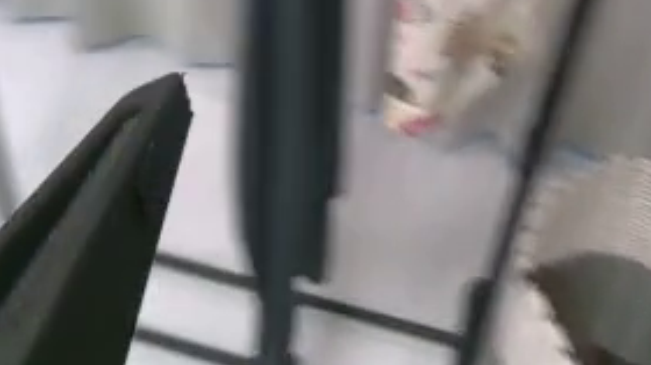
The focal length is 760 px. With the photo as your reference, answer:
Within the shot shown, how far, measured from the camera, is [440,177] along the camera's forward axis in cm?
147.9

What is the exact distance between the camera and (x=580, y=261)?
0.968 m

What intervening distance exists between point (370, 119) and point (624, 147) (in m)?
0.530

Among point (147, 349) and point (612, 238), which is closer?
point (612, 238)

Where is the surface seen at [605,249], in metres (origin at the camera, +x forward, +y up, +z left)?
(0.973, -0.091, -0.375)

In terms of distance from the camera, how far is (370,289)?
50.19 inches

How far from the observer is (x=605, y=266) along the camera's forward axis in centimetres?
98.6

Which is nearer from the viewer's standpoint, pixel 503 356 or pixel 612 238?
pixel 503 356

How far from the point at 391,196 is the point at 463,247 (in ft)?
0.560

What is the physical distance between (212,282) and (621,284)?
0.642m

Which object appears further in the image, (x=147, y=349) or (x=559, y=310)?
(x=147, y=349)

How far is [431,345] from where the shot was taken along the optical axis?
1.210 m

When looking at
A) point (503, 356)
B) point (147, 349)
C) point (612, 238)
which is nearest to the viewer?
point (503, 356)

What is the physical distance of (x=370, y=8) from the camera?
1.456 m

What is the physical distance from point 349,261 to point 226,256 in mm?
208

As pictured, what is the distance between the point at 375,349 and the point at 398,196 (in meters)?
0.344

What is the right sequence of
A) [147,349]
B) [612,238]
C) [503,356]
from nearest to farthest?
[503,356] < [612,238] < [147,349]

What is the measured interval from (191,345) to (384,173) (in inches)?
19.88

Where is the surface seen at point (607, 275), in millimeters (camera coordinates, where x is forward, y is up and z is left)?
(994, -127, -385)

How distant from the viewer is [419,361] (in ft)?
3.886

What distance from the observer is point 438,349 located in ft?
3.949

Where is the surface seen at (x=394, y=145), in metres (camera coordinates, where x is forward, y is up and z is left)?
(1.533, 0.077, -0.145)

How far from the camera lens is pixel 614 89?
1410 millimetres
